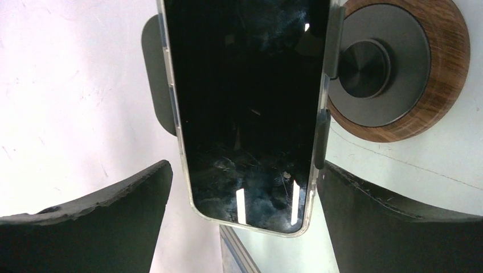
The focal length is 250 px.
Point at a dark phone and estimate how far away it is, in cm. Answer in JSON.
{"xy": [247, 66], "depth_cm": 10.8}
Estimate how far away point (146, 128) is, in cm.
42.7
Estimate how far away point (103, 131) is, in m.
0.398
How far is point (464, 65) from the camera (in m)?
0.111
